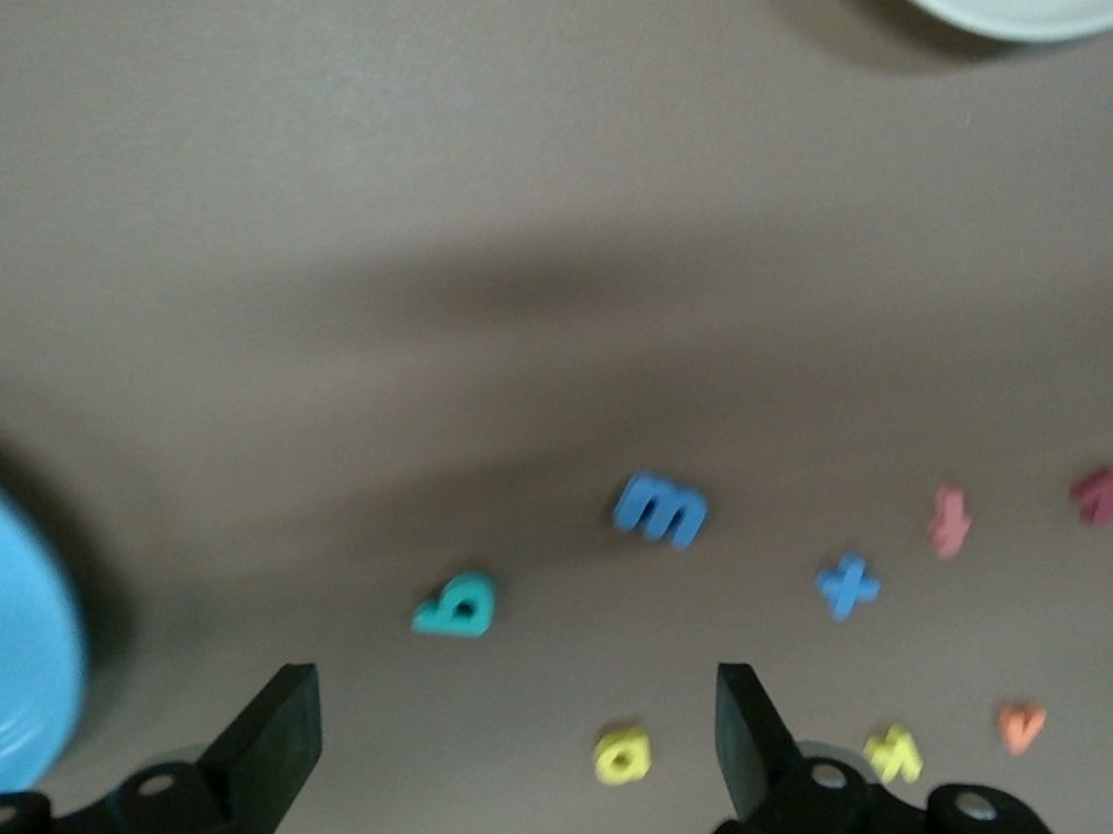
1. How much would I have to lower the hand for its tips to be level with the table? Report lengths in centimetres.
12.2 cm
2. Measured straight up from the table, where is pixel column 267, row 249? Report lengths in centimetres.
0.0 cm
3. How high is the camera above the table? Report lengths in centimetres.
25.6 cm
